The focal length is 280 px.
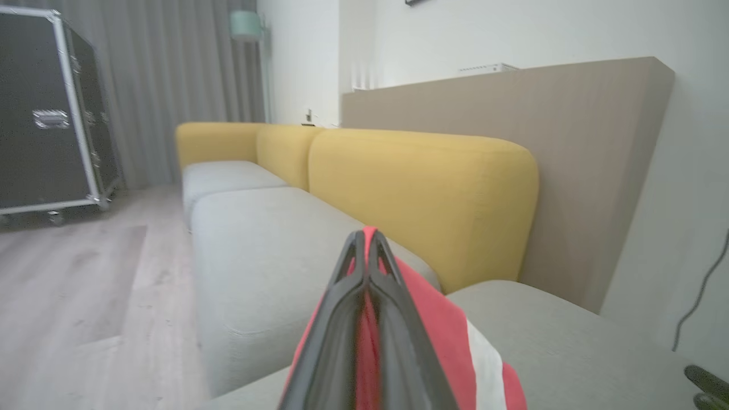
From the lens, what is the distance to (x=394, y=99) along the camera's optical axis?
1.373 m

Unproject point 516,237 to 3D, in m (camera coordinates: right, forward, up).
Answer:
(0.451, 0.824, -0.060)

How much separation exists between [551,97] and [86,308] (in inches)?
70.01

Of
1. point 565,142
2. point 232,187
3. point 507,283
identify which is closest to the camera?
point 507,283

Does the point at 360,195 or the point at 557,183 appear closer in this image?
the point at 557,183

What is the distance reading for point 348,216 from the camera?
3.624 ft

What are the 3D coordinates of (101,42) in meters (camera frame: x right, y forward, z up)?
(-2.395, 2.372, 1.597)

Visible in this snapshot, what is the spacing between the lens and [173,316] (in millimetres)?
1015

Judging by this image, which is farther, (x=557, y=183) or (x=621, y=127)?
(x=557, y=183)

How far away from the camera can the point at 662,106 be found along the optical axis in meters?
0.715

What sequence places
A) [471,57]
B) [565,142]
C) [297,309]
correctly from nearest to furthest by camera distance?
[297,309] → [565,142] → [471,57]

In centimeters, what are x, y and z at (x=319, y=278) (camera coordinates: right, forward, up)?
(-10.6, 64.6, -14.2)

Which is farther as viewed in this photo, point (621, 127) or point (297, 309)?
point (621, 127)

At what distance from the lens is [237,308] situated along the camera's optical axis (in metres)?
0.556

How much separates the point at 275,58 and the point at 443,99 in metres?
2.275

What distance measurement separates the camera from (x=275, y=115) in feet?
9.846

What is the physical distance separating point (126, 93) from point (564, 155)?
352.6 centimetres

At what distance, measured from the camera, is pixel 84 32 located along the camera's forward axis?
228.8 cm

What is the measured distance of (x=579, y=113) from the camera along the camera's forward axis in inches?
29.41

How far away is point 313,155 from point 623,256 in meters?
1.379

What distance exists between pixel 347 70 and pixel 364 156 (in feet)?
3.171

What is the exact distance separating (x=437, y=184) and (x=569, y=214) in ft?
1.325

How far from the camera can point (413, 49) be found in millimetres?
1568
